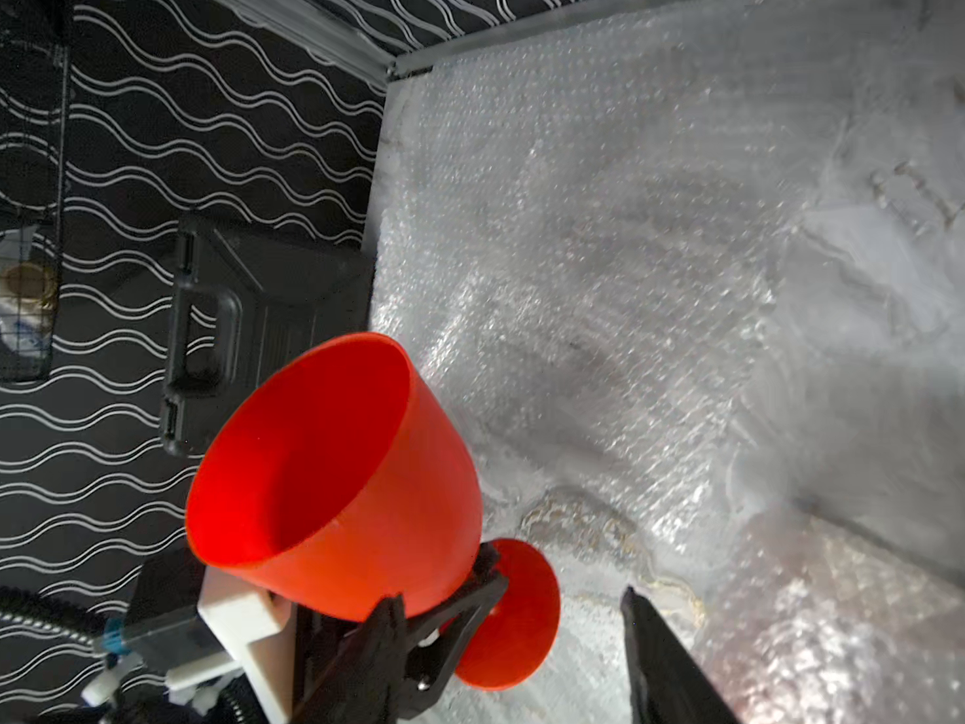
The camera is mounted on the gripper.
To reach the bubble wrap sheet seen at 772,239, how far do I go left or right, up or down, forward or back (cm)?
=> I can touch the bubble wrap sheet seen at 772,239 with my fingertips by moving 13.7cm right, 4.3cm up and 18.5cm forward.
